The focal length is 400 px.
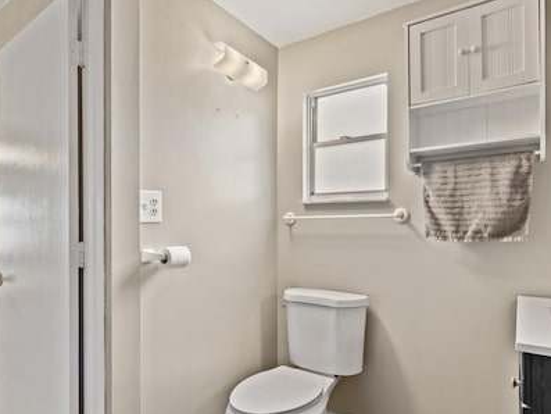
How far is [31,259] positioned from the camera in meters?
1.50

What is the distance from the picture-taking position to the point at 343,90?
2245 mm

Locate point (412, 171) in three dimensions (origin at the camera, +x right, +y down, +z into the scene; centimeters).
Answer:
(62, -16, 195)

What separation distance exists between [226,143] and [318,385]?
3.92ft

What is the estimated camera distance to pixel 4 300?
1655mm

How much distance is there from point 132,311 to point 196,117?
2.92 feet

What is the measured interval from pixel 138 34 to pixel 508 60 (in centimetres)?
141

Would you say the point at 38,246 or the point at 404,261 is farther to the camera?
the point at 404,261

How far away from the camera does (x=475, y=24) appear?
5.65 ft

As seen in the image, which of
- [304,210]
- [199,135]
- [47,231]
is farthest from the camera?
[304,210]

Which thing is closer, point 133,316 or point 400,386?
point 133,316

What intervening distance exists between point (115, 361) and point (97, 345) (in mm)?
88

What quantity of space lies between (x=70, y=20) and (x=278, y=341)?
187 cm

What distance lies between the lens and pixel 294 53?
236cm

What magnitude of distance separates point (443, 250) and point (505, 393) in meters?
0.64

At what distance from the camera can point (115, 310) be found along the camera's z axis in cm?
136

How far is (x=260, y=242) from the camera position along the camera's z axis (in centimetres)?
221

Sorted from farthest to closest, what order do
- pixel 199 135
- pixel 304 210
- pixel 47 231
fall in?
pixel 304 210 > pixel 199 135 > pixel 47 231

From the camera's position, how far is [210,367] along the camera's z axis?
183cm

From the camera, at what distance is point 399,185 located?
80.3 inches

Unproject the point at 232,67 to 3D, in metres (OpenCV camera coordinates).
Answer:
(-0.21, -0.64, 1.88)

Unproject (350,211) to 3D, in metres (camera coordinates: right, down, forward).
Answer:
(0.38, 0.03, 2.16)
